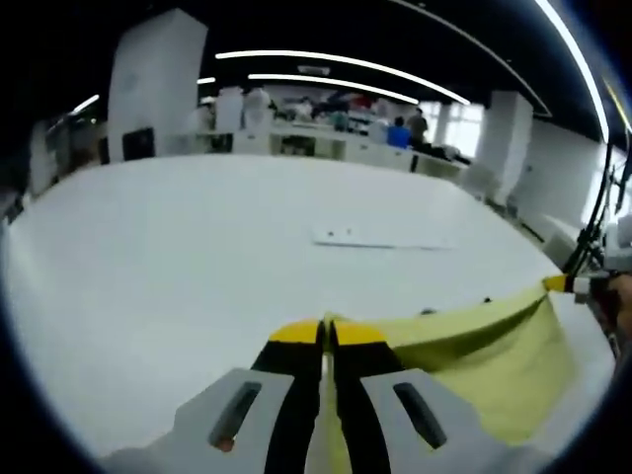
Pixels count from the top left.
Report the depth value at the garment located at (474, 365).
Approximately 131 mm
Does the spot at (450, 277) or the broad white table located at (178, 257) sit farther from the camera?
The spot at (450, 277)
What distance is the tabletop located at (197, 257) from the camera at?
Approximately 243 mm
